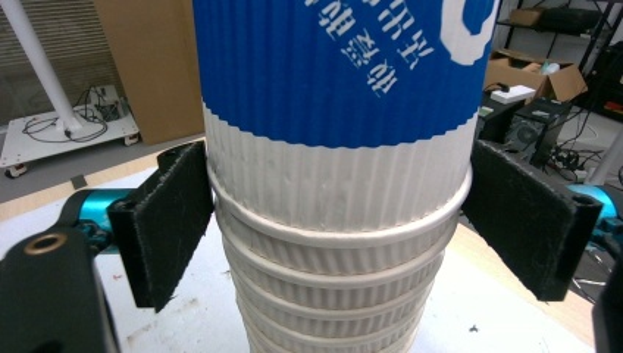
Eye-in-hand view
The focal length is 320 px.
Q: How far do you reckon point (466,290) is from point (393,309) in m? A rough figure will do. Format: JSON
A: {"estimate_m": 0.35}
Q: Where along the depth axis is the nested rims seen at (334,243), counting from the camera in m? A rough figure will do. Format: JSON
A: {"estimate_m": 0.06}
Q: How far does point (213,333) lie from the point of view of this shot in m? A rough figure will do. Format: JSON
A: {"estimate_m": 0.33}
Q: Would you say point (71,325) or point (393,309) is farther from the camera? Format: JSON
A: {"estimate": "point (393,309)"}
